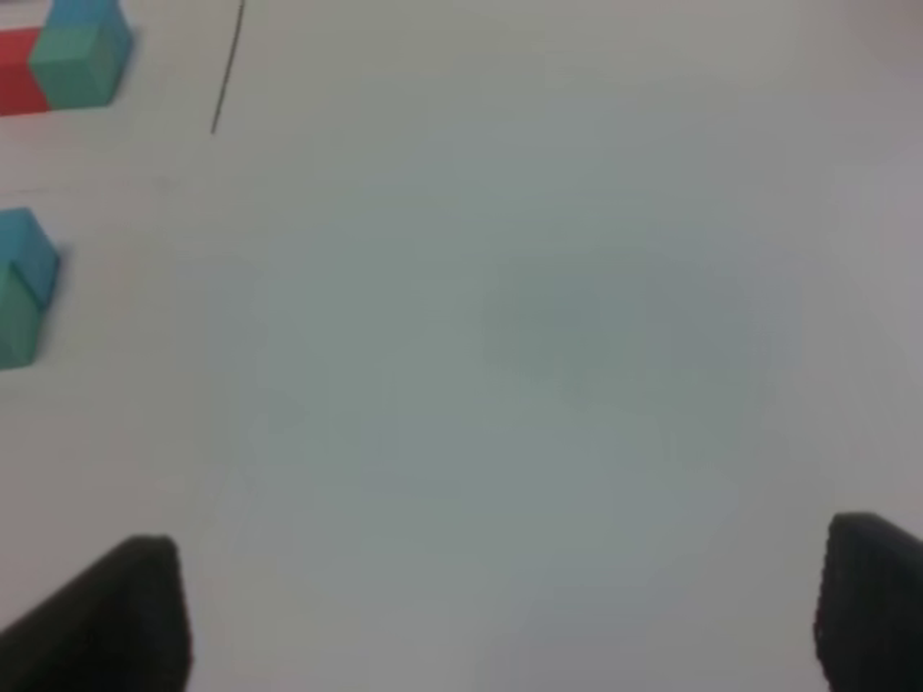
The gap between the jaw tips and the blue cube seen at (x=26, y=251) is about 42.0 centimetres.
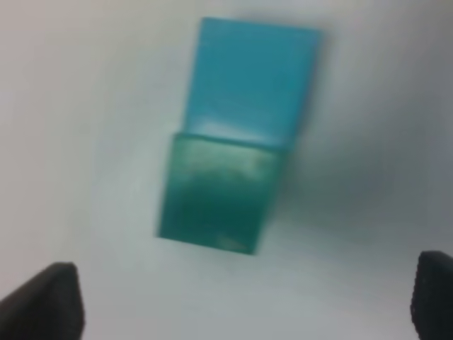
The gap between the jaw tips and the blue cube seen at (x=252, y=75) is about 7.0 centimetres.
